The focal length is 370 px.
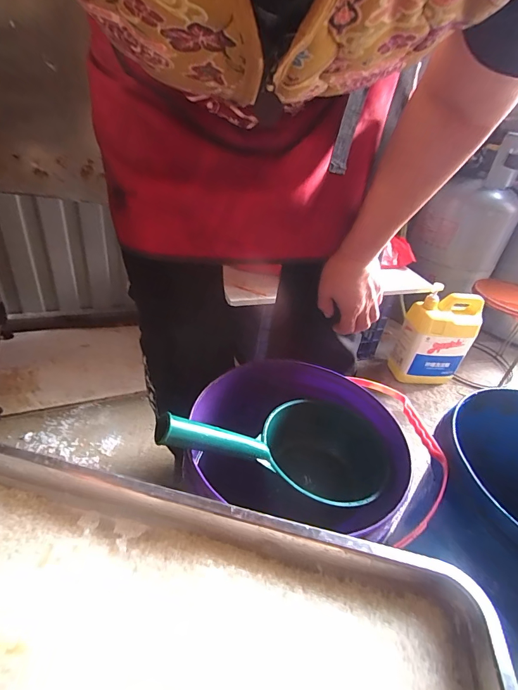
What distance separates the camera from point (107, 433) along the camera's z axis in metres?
0.877

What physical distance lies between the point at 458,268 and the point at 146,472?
119.6 centimetres

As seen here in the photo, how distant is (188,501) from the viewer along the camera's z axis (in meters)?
0.339

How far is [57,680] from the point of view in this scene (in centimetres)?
25.3

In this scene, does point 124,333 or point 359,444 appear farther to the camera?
point 124,333

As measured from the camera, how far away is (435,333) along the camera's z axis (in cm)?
108.1

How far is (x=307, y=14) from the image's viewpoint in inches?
6.93

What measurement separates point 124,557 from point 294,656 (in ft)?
0.521

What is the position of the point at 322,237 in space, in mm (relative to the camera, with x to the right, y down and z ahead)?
(90, -154, 528)

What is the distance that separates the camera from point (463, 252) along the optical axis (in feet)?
4.172

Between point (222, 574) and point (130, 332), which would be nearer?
point (222, 574)

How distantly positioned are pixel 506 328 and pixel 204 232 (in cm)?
140.0

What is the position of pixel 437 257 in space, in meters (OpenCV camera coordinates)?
(0.600, -0.293, 1.238)

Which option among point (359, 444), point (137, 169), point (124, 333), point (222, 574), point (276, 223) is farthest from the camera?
point (124, 333)

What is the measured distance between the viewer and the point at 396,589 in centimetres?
32.5

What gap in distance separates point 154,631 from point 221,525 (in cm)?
9.0

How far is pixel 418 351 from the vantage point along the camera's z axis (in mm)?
1126

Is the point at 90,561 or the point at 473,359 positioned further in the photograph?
the point at 473,359

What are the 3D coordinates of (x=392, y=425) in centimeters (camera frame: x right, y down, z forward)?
(18.8, 11.3, 51.6)

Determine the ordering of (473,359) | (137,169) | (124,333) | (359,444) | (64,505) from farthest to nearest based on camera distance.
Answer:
(473,359)
(124,333)
(359,444)
(137,169)
(64,505)

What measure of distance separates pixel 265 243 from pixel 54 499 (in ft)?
1.245

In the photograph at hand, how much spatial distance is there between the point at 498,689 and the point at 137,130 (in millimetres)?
594

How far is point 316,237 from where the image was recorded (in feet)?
1.720
